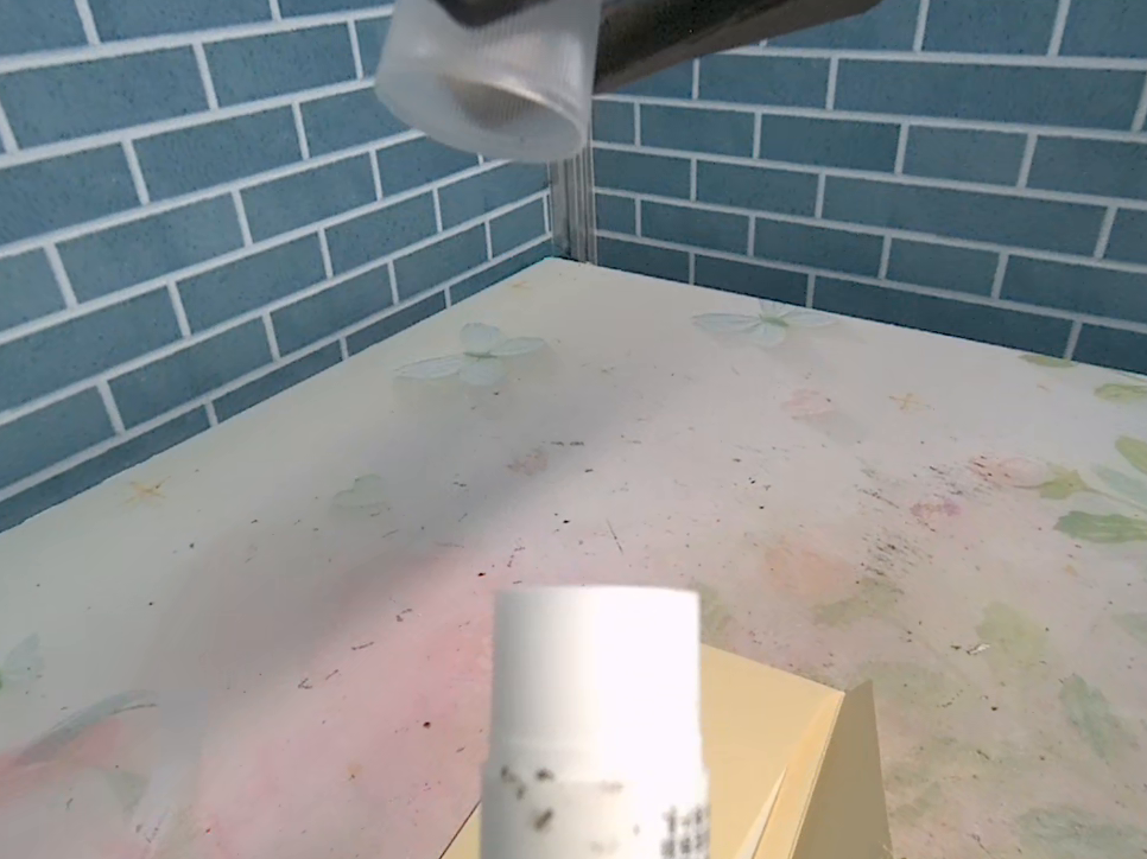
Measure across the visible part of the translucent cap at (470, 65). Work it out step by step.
Actual size ≈ 2.7 cm
Edge pixels: (380, 57), (593, 76)
Size in the image = √((593 − 380)² + (76 − 57)²) = 214 px
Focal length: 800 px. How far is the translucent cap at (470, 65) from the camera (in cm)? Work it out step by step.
Distance = focal length × actual size ÷ size in the image = 800 × 2.7 ÷ 214 = 10.1 cm
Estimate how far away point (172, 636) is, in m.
0.389
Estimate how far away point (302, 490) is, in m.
0.486
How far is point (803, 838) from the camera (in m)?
0.290
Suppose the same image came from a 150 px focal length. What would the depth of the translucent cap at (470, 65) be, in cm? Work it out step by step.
Distance = focal length × actual size ÷ size in the image = 150 × 2.7 ÷ 214 = 1.9 cm
